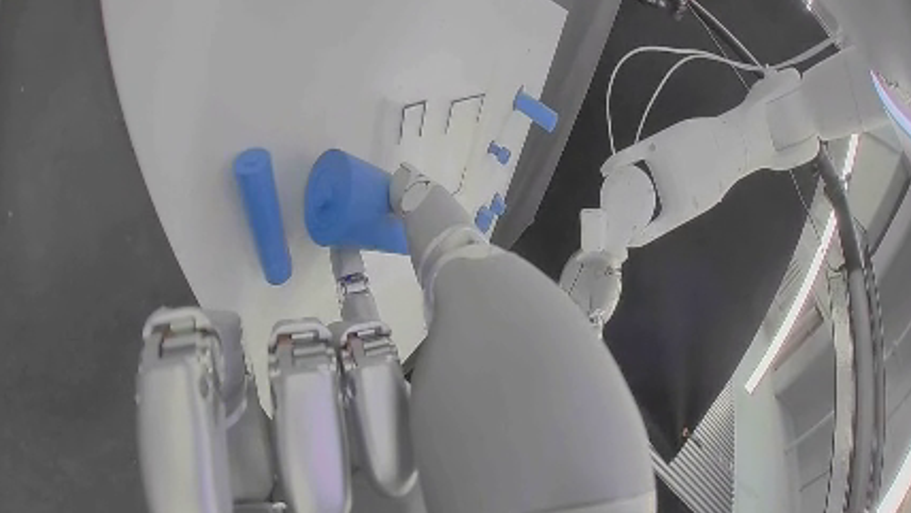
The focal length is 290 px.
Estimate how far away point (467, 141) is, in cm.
22.6
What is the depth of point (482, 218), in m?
0.33
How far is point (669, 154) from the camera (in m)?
0.29
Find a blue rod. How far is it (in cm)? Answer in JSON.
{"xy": [262, 209], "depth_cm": 9.7}
